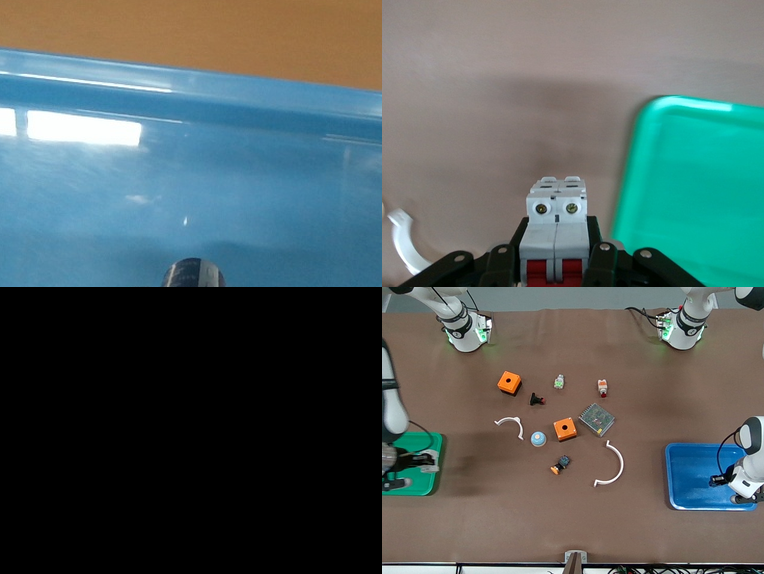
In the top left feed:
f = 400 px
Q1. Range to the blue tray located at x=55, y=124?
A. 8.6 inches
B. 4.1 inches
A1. A.

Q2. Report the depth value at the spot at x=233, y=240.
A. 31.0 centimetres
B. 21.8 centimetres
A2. B.

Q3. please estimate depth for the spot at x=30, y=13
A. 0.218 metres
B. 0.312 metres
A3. A.

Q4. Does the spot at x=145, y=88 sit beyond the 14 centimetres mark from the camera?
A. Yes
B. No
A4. A.

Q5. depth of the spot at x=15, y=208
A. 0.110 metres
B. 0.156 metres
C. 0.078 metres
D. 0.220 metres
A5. D.

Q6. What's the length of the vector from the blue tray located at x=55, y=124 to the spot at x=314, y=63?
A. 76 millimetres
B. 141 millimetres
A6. B.

